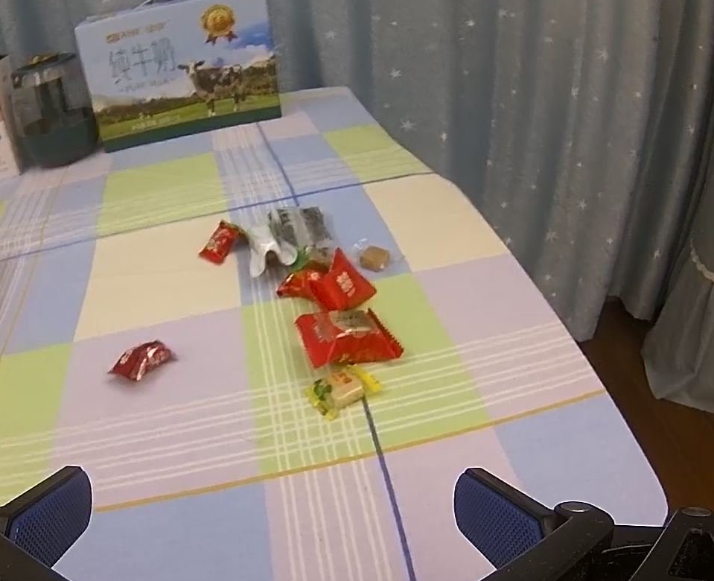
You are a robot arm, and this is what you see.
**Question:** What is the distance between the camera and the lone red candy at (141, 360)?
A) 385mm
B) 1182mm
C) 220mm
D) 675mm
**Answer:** A

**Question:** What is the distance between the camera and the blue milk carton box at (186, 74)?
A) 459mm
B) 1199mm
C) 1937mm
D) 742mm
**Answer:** D

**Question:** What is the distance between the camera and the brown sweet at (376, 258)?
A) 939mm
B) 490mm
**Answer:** B

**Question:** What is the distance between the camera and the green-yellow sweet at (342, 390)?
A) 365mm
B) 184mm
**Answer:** A

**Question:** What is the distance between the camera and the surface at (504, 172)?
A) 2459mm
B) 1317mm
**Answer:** B

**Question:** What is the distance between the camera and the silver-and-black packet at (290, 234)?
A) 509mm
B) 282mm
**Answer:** A

